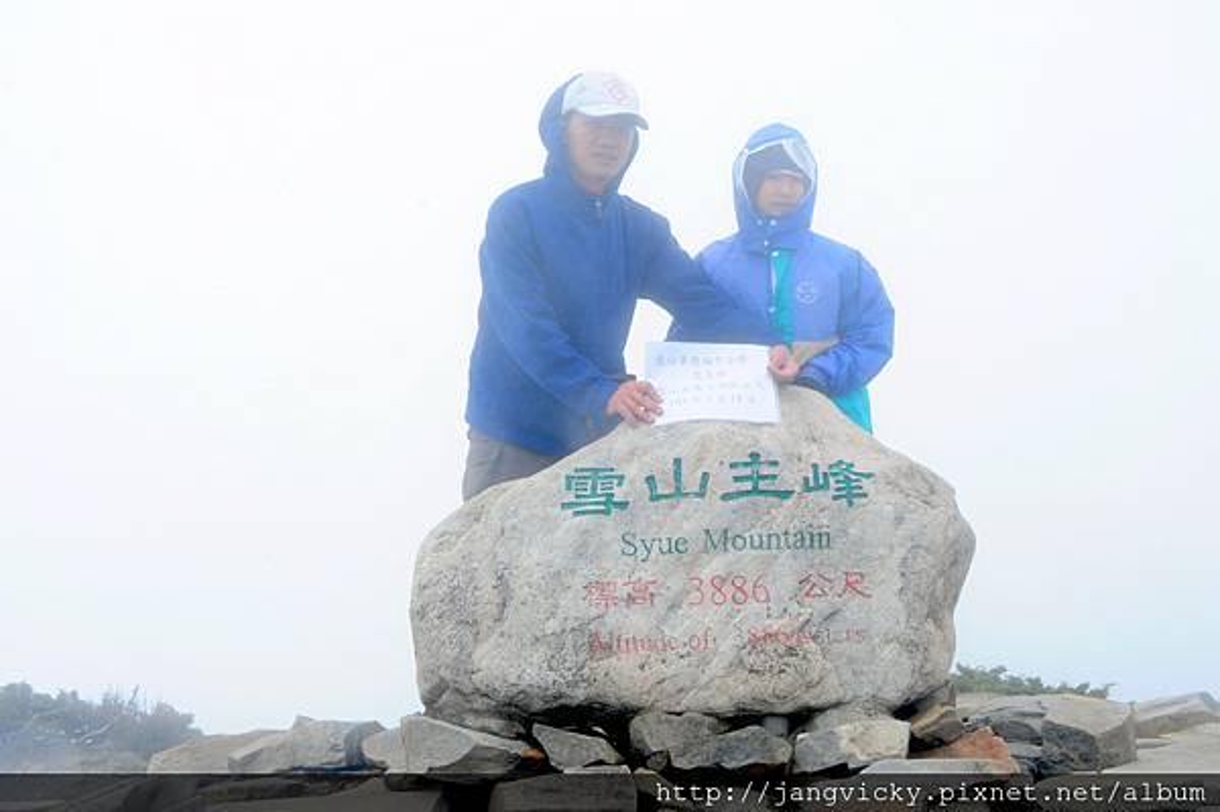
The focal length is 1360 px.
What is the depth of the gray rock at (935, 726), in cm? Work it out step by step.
Opposite edges: (910, 726), (965, 726)
Physical size ≈ 22.0 cm
Size in pixels = 965 - 910 = 55 px
Distance = focal length * physical size / size in pixels = 1360 * 22.0 / 55 = 544.0 cm
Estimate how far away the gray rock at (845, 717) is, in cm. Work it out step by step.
Opposite edges: (800, 729), (889, 712)
Physical size ≈ 36.2 cm
Size in pixels = sqrt((889 - 800)^2 + (729 - 712)^2) = 91 px
Distance = focal length * physical size / size in pixels = 1360 * 36.2 / 91 = 541.0 cm
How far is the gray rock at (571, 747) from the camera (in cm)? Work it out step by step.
Opposite edges: (533, 738), (621, 758)
Physical size ≈ 35.6 cm
Size in pixels = sqrt((621 - 533)^2 + (758 - 738)^2) = 90 px
Distance = focal length * physical size / size in pixels = 1360 * 35.6 / 90 = 538.0 cm
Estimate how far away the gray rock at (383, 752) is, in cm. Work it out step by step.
Opposite edges: (397, 725), (397, 772)
Physical size ≈ 19.6 cm
Size in pixels = 772 - 725 = 47 px
Distance = focal length * physical size / size in pixels = 1360 * 19.6 / 47 = 567.1 cm
